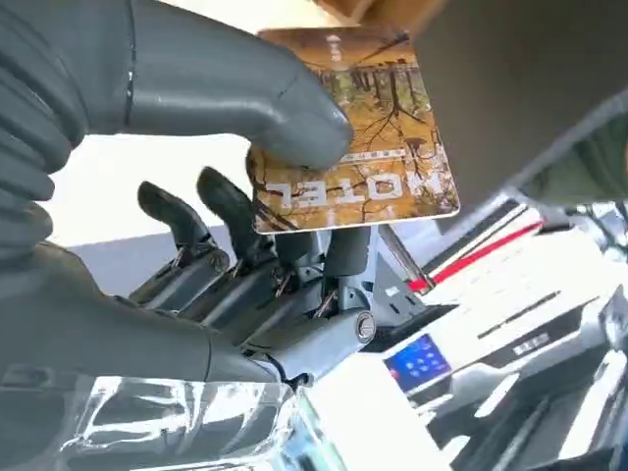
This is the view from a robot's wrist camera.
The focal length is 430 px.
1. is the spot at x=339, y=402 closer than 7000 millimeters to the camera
Yes.
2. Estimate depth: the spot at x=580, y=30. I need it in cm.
From the lens, the spot at x=580, y=30 is about 22.4 centimeters away.
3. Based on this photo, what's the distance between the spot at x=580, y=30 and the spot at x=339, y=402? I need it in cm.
Going straight from the spot at x=580, y=30 to the spot at x=339, y=402 covers 329.7 centimeters.
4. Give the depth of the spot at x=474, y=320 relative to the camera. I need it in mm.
Relative to the camera, the spot at x=474, y=320 sits at a depth of 6513 millimeters.
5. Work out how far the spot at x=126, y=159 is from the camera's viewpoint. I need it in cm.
The camera is separated from the spot at x=126, y=159 by 41.5 centimeters.
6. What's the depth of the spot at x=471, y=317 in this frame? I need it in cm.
In camera coordinates, the spot at x=471, y=317 has a depth of 653.8 centimeters.
